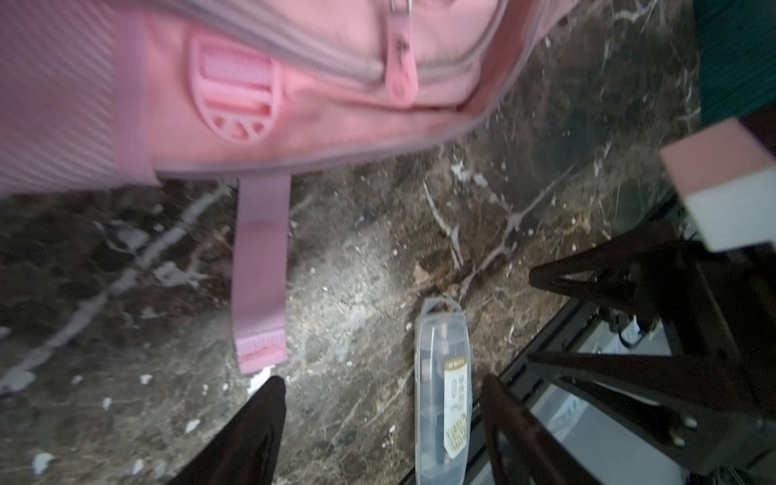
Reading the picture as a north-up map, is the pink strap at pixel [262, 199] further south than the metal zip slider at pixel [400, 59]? yes
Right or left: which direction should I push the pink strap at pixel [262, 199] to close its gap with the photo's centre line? right
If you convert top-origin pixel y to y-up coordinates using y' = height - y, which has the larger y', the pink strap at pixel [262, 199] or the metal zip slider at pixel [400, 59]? the metal zip slider
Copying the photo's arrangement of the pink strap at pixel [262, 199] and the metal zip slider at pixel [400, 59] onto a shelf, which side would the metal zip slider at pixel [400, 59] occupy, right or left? right
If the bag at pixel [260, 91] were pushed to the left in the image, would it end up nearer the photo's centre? no
